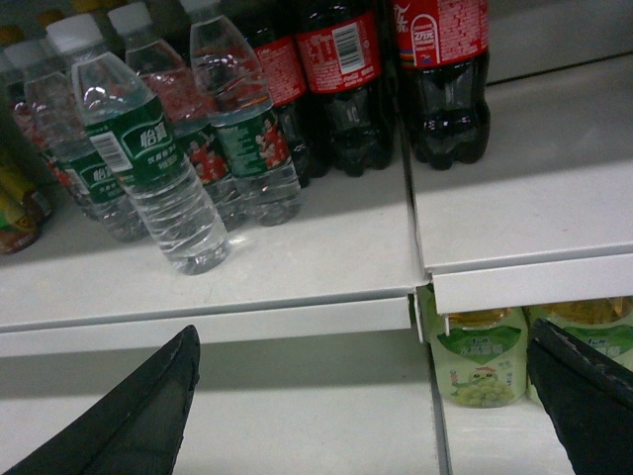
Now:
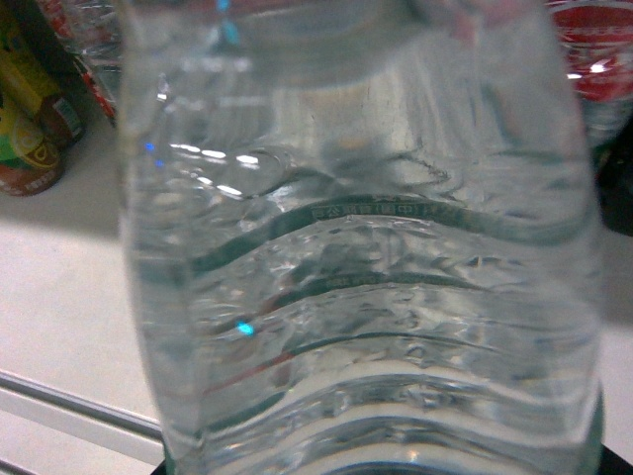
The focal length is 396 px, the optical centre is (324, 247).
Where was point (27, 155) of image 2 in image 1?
[15, 223]
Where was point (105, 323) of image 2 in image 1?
[68, 290]
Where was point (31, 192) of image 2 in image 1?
[17, 248]
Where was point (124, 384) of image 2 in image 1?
[79, 309]
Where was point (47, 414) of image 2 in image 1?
[35, 338]
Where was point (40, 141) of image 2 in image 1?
[23, 214]
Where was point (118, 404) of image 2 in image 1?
[75, 317]
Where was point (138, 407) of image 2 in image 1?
[87, 314]
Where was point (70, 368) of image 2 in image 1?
[48, 313]
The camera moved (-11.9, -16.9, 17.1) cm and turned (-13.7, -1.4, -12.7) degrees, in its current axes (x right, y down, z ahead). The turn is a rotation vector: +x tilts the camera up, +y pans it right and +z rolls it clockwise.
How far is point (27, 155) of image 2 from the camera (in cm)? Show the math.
Same point in image 1: (15, 223)
Lens distortion: small
Corrected for the turn = (15, 223) rotated by (13.7, 1.4, 12.7) degrees = (35, 56)
Disparity in y = 56 - 155 = -99 px
Pixels from centre = 56 - 247 = -191 px
Depth = (focal length * move down - pixels from centre * move ahead) / disparity = (396 * (-16.9) - (-191) * 17.1) / (-99) = (-6692.4 - (-3266.1)) / (-99) = -3426.3 / (-99) = 34.6 cm
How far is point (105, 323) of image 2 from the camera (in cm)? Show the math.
Same point in image 1: (68, 290)
Lens distortion: small
Corrected for the turn = (68, 290) rotated by (13.7, 1.4, 12.7) degrees = (84, 139)
Disparity in y = 139 - 323 = -184 px
Pixels from centre = 139 - 247 = -108 px
Depth = (focal length * move down - pixels from centre * move ahead) / disparity = (396 * (-16.9) - (-108) * 17.1) / (-184) = (-6692.4 - (-1846.8)) / (-184) = -4845.6 / (-184) = 26.3 cm
